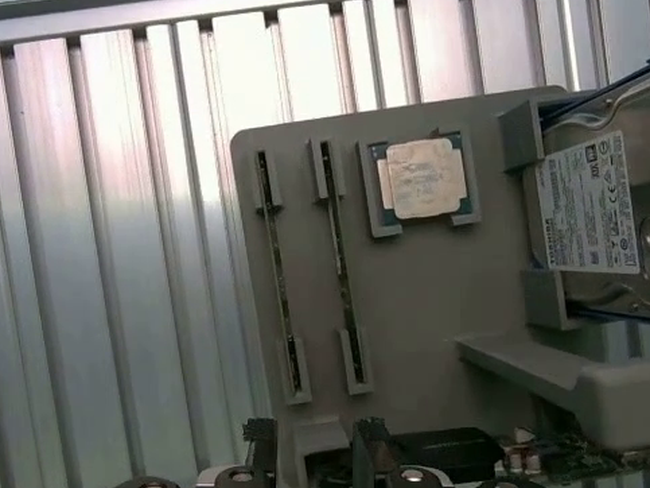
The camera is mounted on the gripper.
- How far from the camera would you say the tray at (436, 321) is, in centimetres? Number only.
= 32.1
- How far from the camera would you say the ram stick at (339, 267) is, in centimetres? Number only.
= 30.7
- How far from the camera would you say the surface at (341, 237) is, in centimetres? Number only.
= 30.0
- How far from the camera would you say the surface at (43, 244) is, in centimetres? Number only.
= 30.7
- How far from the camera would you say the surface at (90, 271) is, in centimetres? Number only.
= 30.9
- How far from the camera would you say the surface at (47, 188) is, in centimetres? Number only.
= 30.8
